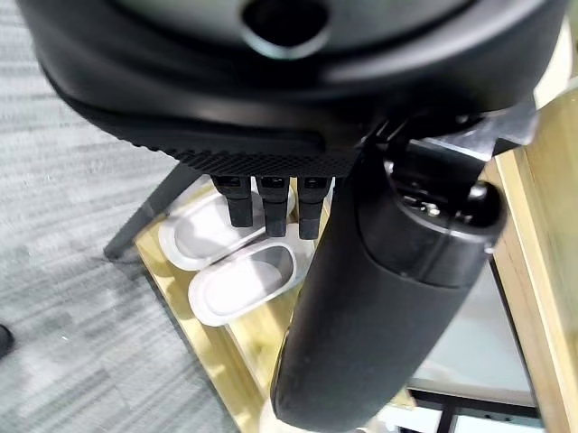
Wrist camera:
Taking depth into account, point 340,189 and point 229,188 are 3.7 inches apart.
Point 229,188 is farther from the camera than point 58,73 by 3.7 inches.
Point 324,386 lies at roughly 2.8 inches from the camera.
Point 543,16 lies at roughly 1.5 inches from the camera.
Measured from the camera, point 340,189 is 2.4 inches away.
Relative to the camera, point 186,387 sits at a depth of 22.8 inches.
